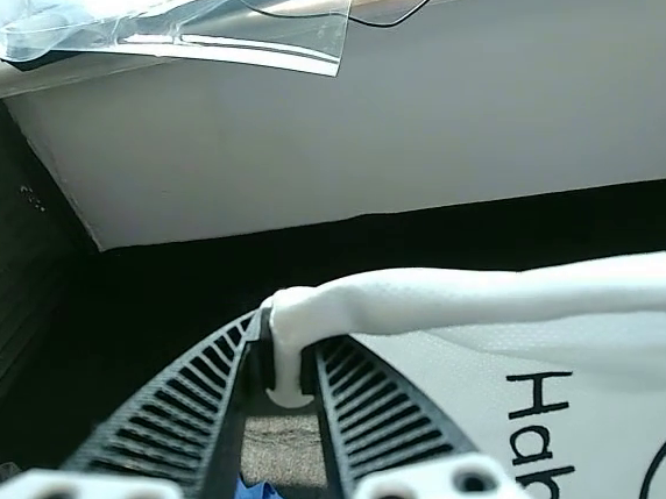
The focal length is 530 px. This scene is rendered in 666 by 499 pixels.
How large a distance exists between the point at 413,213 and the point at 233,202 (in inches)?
9.46

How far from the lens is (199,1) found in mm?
512

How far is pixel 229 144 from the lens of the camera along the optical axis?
647mm

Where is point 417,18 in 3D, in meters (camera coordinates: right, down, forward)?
(0.083, -0.228, 0.523)

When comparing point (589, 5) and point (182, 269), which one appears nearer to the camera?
point (589, 5)

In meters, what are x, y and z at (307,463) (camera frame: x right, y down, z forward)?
(-0.021, 0.176, 0.440)

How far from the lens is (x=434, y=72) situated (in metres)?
0.557

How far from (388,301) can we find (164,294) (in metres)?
0.594

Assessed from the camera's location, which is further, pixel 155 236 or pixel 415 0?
pixel 155 236

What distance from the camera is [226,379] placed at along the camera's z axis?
0.106 metres

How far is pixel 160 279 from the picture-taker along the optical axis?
696 millimetres

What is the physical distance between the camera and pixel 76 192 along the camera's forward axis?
2.346ft

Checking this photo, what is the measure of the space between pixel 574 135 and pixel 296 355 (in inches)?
22.21

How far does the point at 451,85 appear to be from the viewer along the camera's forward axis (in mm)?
564

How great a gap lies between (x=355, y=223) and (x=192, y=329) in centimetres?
25.0

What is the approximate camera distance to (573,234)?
1.996ft

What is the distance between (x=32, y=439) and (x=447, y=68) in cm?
56.4

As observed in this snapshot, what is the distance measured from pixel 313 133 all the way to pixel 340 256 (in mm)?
154

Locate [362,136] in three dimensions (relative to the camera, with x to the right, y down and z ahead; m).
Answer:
(0.035, -0.132, 0.618)

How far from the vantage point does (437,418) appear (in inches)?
3.65
